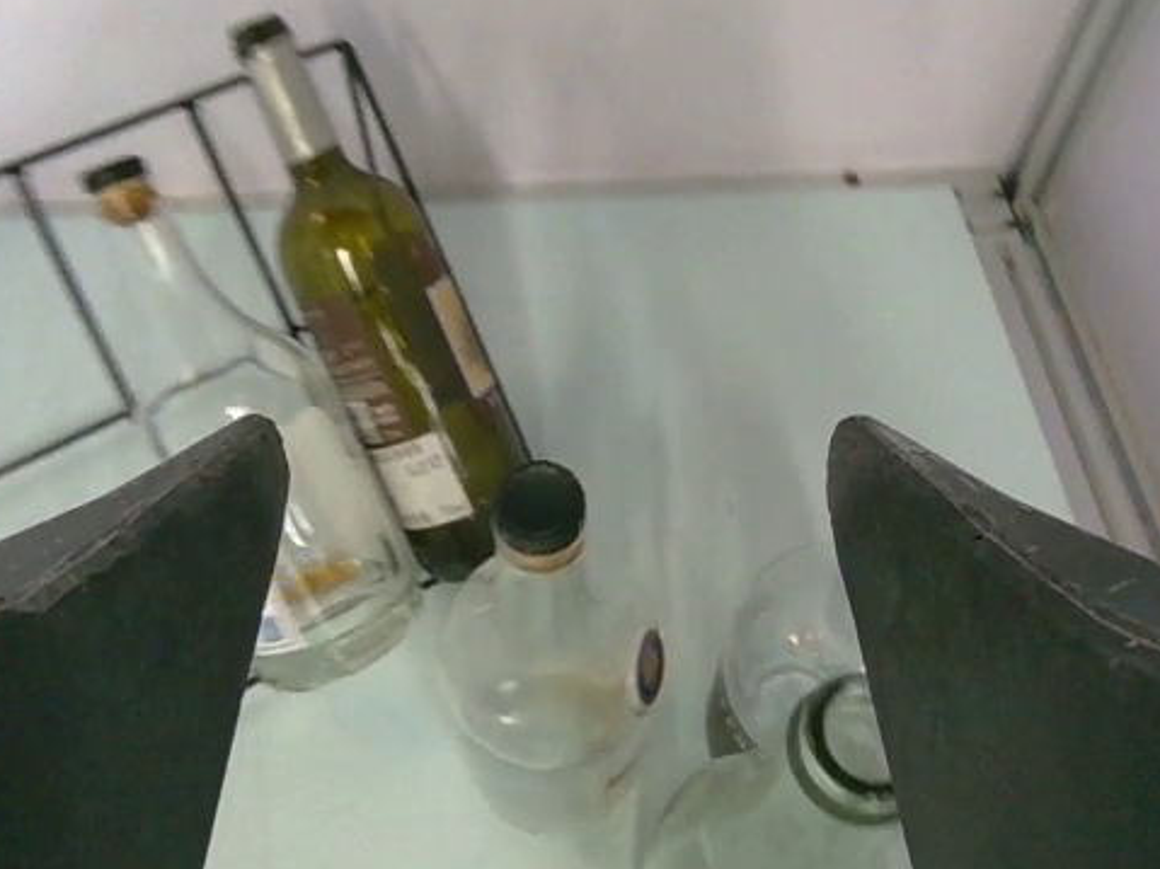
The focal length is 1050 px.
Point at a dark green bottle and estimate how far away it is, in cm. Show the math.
Position in the image: (364, 272)
Opposite edges: (309, 321), (441, 259)
Apparent size = sqrt((441 - 309)**2 + (321 - 259)**2) = 146 px
True size ~ 7.0 cm
Depth = focal length * true size / apparent size = 1050 * 7.0 / 146 = 50.3 cm
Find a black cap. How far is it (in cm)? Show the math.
Position in the image: (536, 516)
Opposite edges: (538, 461), (538, 555)
Apparent size = 555 - 461 = 94 px
True size ~ 2.8 cm
Depth = focal length * true size / apparent size = 1050 * 2.8 / 94 = 31.3 cm
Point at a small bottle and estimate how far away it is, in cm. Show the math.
Position in the image: (243, 371)
Opposite edges: (131, 158), (357, 670)
Apparent size = sqrt((357 - 131)**2 + (670 - 158)**2) = 560 px
True size ~ 25.3 cm
Depth = focal length * true size / apparent size = 1050 * 25.3 / 560 = 47.4 cm
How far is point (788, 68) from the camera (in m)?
0.705
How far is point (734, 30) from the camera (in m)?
0.677
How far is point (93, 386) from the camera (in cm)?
65.3
